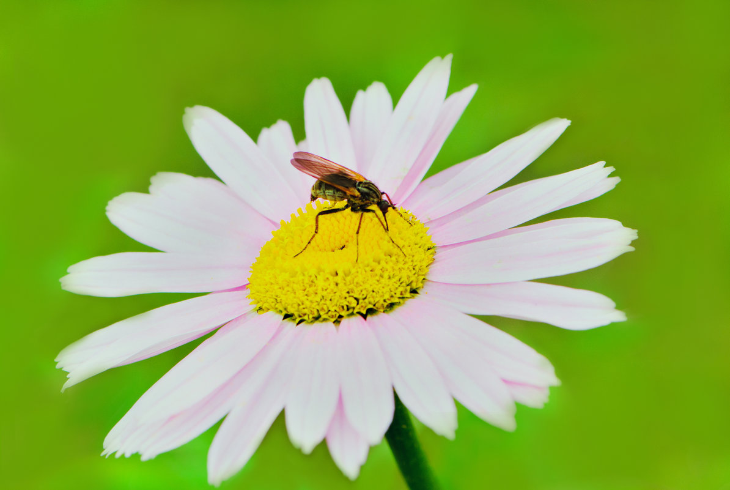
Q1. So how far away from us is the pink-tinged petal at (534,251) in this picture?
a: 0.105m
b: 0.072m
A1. a

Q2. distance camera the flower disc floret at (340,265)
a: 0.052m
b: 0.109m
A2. b

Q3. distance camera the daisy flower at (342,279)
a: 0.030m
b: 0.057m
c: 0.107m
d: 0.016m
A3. c

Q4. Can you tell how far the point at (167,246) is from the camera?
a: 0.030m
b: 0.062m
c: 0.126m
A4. c

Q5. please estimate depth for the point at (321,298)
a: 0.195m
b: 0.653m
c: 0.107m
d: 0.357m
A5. c

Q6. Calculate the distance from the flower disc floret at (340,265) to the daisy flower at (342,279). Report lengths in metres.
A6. 0.002m

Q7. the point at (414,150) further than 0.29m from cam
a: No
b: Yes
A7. a

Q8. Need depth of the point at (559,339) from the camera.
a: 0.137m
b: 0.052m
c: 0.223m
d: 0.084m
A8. a

